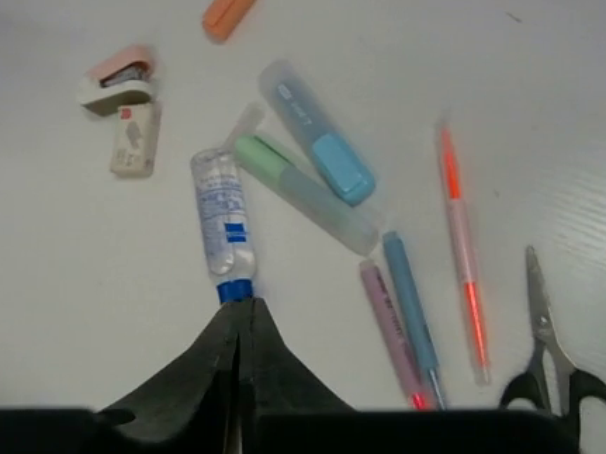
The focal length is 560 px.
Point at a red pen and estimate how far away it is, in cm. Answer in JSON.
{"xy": [466, 263], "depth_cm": 30.4}
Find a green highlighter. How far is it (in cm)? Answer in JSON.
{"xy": [263, 158], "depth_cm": 36.0}
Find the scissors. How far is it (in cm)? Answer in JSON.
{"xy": [578, 385], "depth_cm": 27.0}
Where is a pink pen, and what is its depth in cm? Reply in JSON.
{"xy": [376, 287], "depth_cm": 32.2}
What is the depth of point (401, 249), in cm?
31.9
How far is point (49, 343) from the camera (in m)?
0.437
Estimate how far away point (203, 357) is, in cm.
10.0
